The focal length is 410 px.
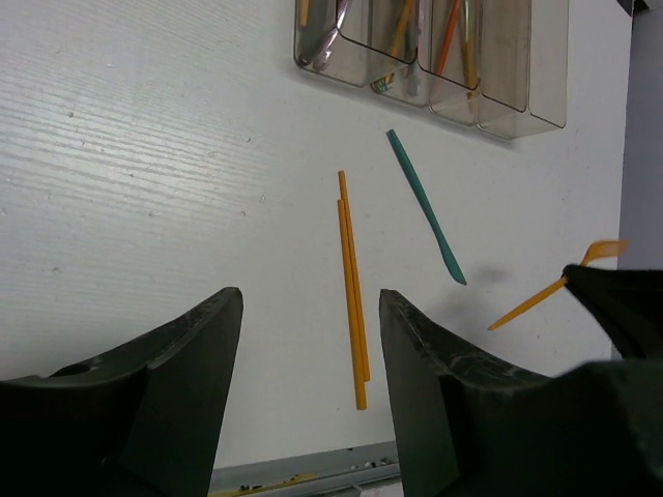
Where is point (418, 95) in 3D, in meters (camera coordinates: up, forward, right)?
(0.149, 0.384, 0.089)

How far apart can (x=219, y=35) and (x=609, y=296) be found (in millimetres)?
356

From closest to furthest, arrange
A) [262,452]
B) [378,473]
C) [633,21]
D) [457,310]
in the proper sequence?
[262,452]
[378,473]
[457,310]
[633,21]

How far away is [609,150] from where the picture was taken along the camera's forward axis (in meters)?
0.65

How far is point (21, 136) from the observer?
9.00 inches

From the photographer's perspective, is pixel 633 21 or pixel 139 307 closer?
pixel 139 307

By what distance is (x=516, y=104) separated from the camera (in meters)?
0.42

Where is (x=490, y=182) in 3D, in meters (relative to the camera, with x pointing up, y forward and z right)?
(0.081, 0.472, 0.194)

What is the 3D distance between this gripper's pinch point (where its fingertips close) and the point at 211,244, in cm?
16.1

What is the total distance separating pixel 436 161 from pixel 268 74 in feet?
0.65

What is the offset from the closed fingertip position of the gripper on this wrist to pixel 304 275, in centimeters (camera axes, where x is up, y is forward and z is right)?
(-0.2, 18.4, -1.1)

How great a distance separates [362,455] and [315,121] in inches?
11.85

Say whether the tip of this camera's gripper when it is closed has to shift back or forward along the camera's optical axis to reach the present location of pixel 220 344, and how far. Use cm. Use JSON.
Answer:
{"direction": "back", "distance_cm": 2.8}

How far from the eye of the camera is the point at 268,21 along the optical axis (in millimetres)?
313

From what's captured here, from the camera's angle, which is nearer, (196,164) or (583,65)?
(196,164)

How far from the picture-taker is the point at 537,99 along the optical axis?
17.31 inches

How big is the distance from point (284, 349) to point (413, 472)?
0.782 ft

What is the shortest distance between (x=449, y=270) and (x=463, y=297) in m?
0.04

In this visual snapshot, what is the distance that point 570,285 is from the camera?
1.134 feet

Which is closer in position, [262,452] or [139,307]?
[139,307]

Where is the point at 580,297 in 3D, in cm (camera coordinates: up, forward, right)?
(-3.8, 33.8, 21.5)

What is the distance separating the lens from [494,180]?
47.7 centimetres

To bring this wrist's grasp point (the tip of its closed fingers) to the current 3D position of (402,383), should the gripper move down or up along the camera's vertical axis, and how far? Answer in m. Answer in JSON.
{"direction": "down", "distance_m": 0.017}

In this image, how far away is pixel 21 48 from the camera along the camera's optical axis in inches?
8.98

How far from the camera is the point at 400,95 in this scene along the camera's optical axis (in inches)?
15.12

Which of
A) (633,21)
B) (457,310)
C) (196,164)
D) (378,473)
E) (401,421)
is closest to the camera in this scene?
(401,421)

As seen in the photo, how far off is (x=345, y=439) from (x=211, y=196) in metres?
0.24
